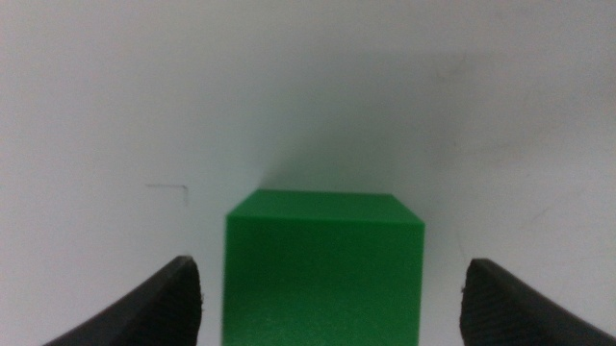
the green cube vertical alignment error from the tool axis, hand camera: up: 0.01 m
